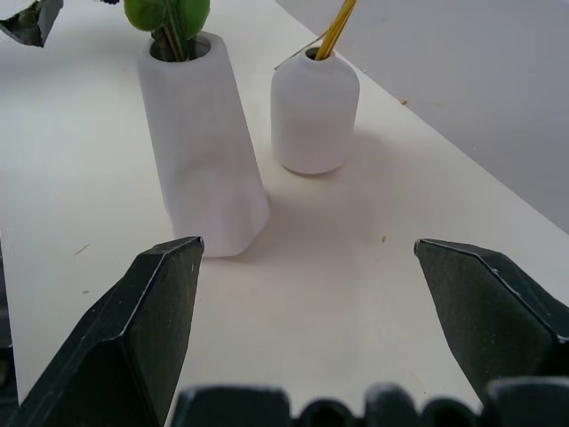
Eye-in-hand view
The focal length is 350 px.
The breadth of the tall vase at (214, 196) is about 55 millimeters.
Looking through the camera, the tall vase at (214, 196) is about 217 millimeters away.
